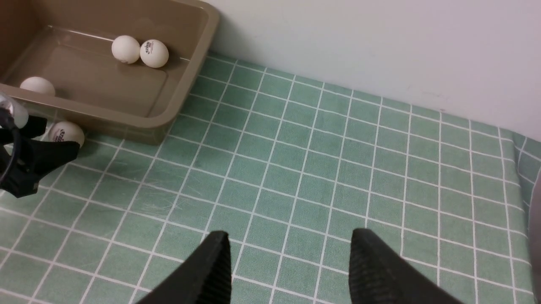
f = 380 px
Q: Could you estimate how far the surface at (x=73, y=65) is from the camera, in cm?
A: That's 57.3 cm.
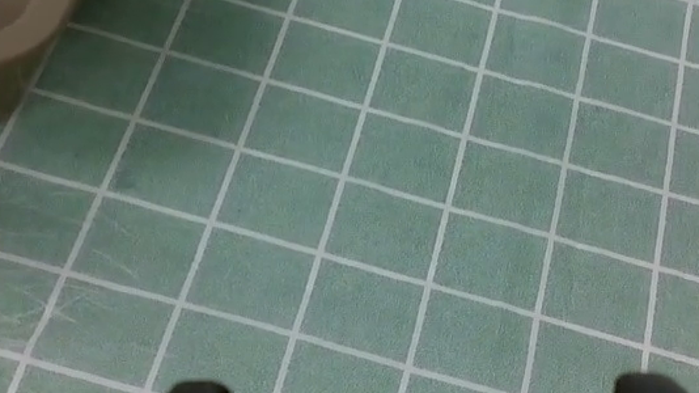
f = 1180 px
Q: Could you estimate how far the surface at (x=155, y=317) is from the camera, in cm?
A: That's 48.7 cm.
